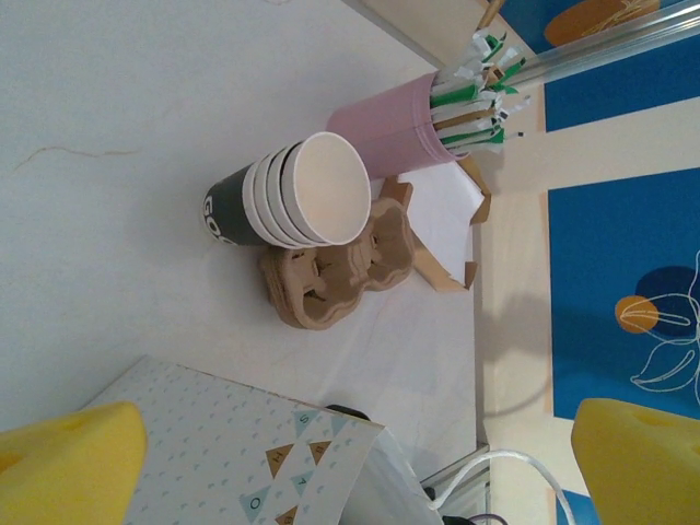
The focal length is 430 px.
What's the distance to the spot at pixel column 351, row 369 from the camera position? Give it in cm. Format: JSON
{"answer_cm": 56.9}
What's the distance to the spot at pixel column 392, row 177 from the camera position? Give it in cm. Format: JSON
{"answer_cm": 62.6}
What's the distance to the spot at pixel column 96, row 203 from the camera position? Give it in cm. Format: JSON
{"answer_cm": 35.5}
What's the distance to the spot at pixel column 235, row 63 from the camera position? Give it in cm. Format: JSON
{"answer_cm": 46.1}
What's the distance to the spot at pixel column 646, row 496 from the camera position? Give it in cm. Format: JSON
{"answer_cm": 7.2}
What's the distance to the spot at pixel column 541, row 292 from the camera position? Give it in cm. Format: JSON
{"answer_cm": 80.2}
